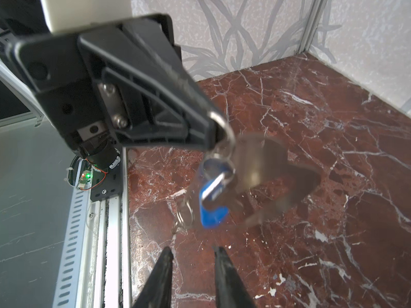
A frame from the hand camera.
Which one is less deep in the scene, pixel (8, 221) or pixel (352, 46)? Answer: pixel (8, 221)
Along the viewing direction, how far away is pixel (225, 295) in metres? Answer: ~0.066 meters
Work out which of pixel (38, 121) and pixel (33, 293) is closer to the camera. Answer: pixel (33, 293)
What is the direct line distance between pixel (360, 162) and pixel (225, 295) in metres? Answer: ~0.471 meters
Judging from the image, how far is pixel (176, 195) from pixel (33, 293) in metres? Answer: ~0.294 meters
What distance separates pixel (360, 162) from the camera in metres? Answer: ~0.405 meters
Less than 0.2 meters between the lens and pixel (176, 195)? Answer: no
